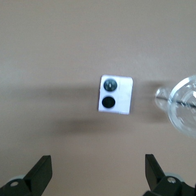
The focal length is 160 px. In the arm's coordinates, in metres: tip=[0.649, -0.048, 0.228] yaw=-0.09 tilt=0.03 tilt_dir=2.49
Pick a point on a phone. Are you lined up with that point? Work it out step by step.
Phone: pixel (115, 94)
Going straight down, the gripper lands at: (106, 114)
Gap right in the picture ≈ 0.024 m
Gap up in the picture ≈ 0.049 m
Picture right, in the arm's axes = (cos(yaw), sin(yaw)) = (cos(-0.09), sin(-0.09)) = (0.996, -0.090)
Picture up, in the arm's axes = (-sin(yaw), cos(yaw)) = (0.090, 0.996)
Move = gap right × picture right + gap up × picture up = 0.024 × (0.996, -0.090) + 0.049 × (0.090, 0.996) = (0.028, 0.047) m
New position = tip + move = (0.649, -0.048) + (0.028, 0.047) = (0.677, -0.001) m
Length of the move = √(0.028² + 0.047²) = 0.055 m
Lined up (within 0.02 m)? 0.055 ≥ 0.02, so no
